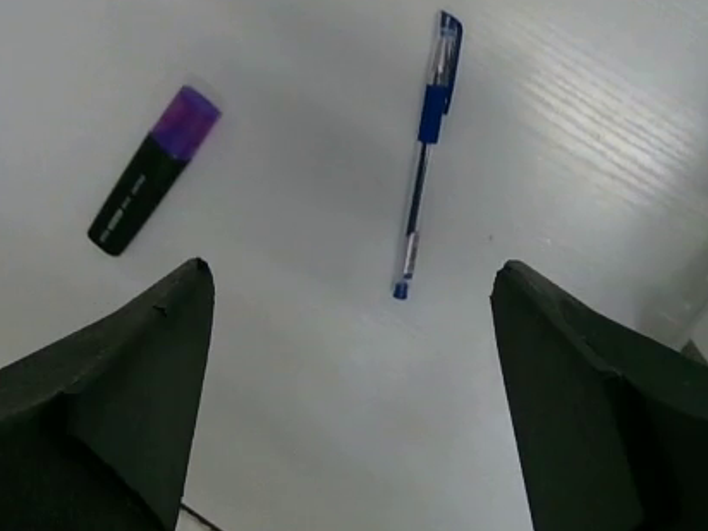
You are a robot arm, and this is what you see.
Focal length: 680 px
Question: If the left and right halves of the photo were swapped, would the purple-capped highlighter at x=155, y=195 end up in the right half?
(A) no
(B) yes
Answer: B

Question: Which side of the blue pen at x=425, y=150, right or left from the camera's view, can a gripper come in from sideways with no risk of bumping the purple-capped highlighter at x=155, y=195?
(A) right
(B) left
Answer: A

